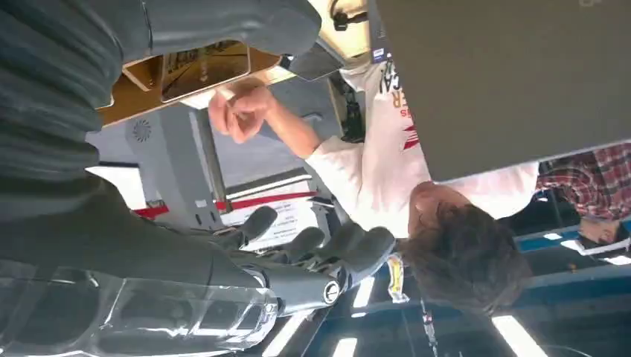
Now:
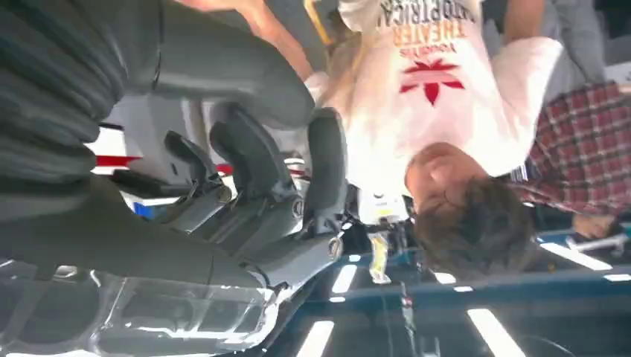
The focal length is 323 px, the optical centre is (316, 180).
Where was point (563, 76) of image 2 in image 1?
hidden
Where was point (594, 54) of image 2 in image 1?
hidden
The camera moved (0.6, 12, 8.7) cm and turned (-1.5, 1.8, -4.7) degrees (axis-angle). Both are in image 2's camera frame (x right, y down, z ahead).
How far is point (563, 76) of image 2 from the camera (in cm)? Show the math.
Same point in image 1: hidden, so can't triangulate
Depth: about 166.9 cm
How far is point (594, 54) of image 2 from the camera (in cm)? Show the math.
Same point in image 1: hidden, so can't triangulate
Depth: about 166.4 cm
